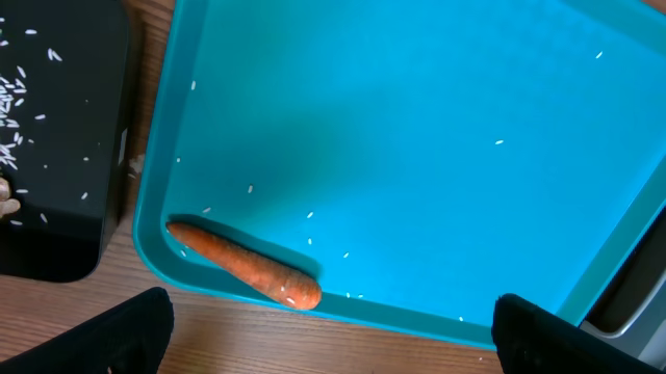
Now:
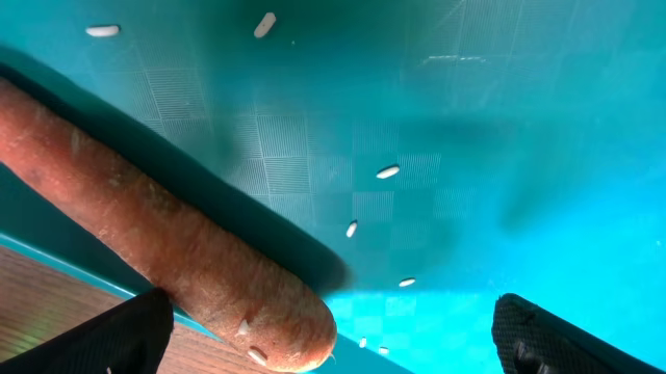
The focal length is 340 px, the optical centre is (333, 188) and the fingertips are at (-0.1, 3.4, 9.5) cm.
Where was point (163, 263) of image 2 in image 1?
[249, 271]
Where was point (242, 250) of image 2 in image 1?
[274, 263]
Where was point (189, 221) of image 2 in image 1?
[253, 255]
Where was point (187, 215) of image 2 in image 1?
[252, 254]
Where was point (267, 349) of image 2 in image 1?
[294, 296]
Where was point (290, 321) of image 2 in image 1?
[299, 284]
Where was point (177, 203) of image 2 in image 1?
[248, 250]
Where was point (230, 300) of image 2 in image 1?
[275, 279]
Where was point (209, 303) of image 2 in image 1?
[268, 282]
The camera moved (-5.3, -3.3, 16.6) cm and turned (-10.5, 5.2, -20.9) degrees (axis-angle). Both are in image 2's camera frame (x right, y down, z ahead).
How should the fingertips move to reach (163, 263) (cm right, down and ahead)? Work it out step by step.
In image 1: (249, 271)
Lens distortion: small
Without the rotation = (249, 271) rotated by (10.5, -5.2, 20.9) degrees = (205, 169)
Parallax in y = 169 - 263 = -94 px
Pixels from centre = 169 - 188 = -19 px
Depth = (focal length * move down - pixels from centre * move ahead) / parallax = (340 * (-3.3) - (-19) * 16.6) / (-94) = (-1122 - (-315.4)) / (-94) = -806.6 / (-94) = 8.6 cm
Right of the camera = (x - centre x) * depth / focal length = (163 - 333) * 8.6 / 340 = -4.3 cm
Down from the camera = (y - centre y) * depth / focal length = (263 - 188) * 8.6 / 340 = 1.9 cm
From the fingertips = (right, down, depth) - fingertips = (-4.3, 1.9, 8.6) - (-0.1, 3.4, 9.5) = (-4.2, -1.5, -0.9) cm
Is that point where the fingertips would close? maybe
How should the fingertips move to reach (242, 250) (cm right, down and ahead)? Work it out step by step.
In image 1: (274, 263)
Lens distortion: small
Without the rotation = (274, 263) rotated by (10.5, -5.2, 20.9) degrees = (232, 170)
Parallax in y = 170 - 250 = -80 px
Pixels from centre = 170 - 188 = -18 px
Depth = (focal length * move down - pixels from centre * move ahead) / parallax = (340 * (-3.3) - (-18) * 16.6) / (-80) = (-1122 - (-298.8)) / (-80) = -823.2 / (-80) = 10.3 cm
Right of the camera = (x - centre x) * depth / focal length = (242 - 333) * 10.3 / 340 = -2.8 cm
Down from the camera = (y - centre y) * depth / focal length = (250 - 188) * 10.3 / 340 = 1.9 cm
From the fingertips = (right, down, depth) - fingertips = (-2.8, 1.9, 10.3) - (-0.1, 3.4, 9.5) = (-2.7, -1.5, 0.8) cm
Is that point where the fingertips would close? maybe
